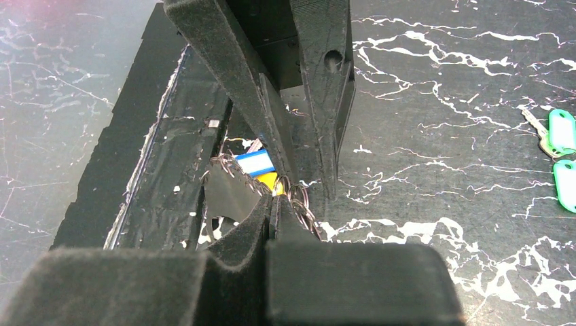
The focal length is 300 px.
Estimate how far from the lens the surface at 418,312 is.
29 mm
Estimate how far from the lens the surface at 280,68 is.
171 mm
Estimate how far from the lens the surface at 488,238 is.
234 mm
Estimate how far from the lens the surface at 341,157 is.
271 mm
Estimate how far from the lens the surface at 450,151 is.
267 mm
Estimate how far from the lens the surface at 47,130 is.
303 mm
